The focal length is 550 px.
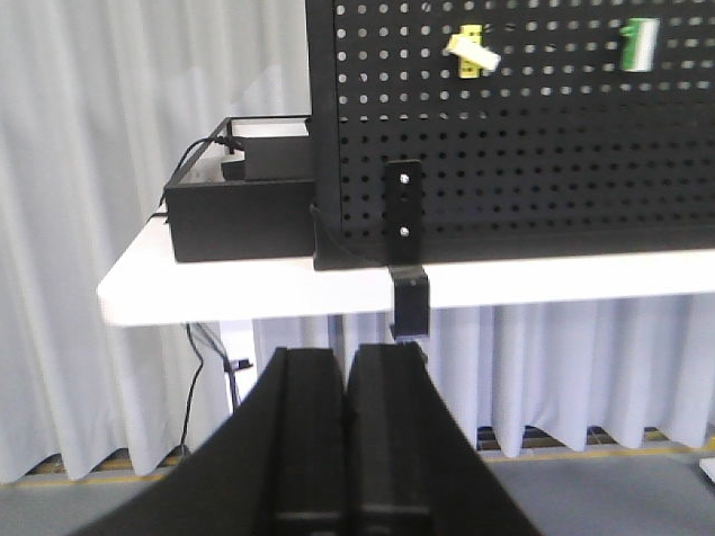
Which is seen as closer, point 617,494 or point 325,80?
point 325,80

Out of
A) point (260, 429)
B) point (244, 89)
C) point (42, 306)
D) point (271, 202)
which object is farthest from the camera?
point (42, 306)

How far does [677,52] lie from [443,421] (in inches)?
18.52

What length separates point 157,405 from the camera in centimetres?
139.8

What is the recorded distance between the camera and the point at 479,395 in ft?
4.689

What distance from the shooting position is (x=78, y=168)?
3.716ft

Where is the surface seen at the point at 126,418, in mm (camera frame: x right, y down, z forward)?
(-557, 362, 1356)

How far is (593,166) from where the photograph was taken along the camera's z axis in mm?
476

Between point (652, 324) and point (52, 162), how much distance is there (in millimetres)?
1411

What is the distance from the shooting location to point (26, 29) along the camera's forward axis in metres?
1.070

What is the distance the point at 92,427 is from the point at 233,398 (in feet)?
2.724

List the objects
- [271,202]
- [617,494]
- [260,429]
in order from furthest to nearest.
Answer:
[617,494] → [271,202] → [260,429]

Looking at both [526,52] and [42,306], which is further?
[42,306]

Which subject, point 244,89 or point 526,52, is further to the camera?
point 244,89

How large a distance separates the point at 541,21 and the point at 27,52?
42.00 inches

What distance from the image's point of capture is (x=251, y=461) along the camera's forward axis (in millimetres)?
77

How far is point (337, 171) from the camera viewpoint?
0.454 m

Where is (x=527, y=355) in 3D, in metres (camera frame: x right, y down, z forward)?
(0.412, 0.211, 1.374)

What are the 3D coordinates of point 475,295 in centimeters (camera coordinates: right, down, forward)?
(10.1, 2.3, 47.9)

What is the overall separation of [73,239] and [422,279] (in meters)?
1.050

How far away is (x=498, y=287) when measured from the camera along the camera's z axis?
47.9cm

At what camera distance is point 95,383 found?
4.553ft

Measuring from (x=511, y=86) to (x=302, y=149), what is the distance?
189 mm
